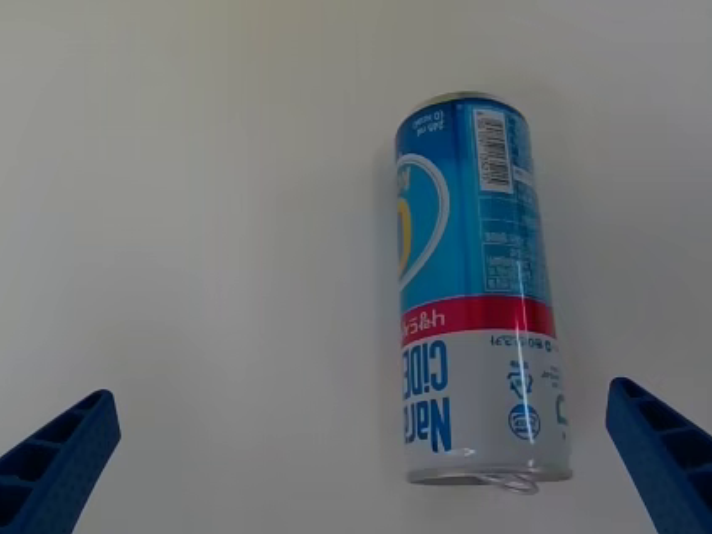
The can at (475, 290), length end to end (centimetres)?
13.2

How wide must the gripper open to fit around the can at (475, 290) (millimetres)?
50

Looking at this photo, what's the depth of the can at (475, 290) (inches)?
8.3

